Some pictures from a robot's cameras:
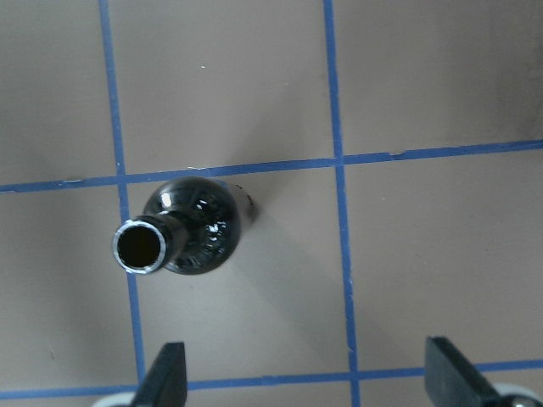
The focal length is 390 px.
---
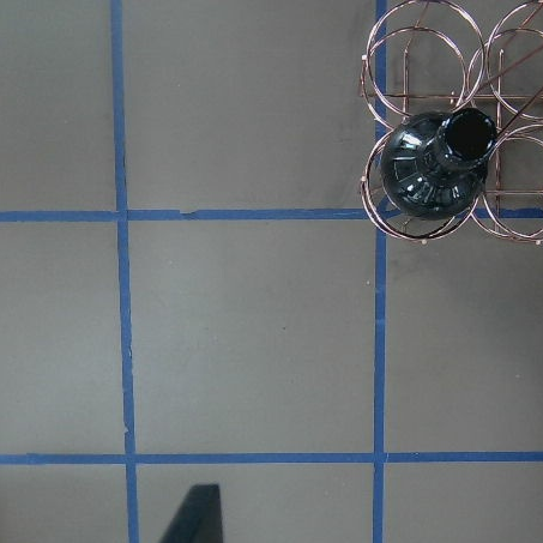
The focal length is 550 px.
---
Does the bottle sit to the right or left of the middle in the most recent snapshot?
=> right
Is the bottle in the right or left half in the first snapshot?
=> left
